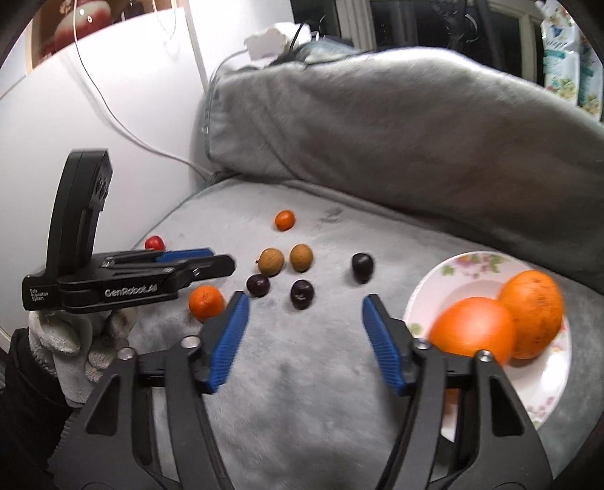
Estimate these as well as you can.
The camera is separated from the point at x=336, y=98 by 22.2 centimeters.
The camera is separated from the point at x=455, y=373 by 6.0 centimeters.
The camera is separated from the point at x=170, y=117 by 32.5 centimeters.
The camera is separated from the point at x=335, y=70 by 20.5 centimeters.
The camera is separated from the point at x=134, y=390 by 4.6 centimeters.
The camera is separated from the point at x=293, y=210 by 32.5 centimeters.
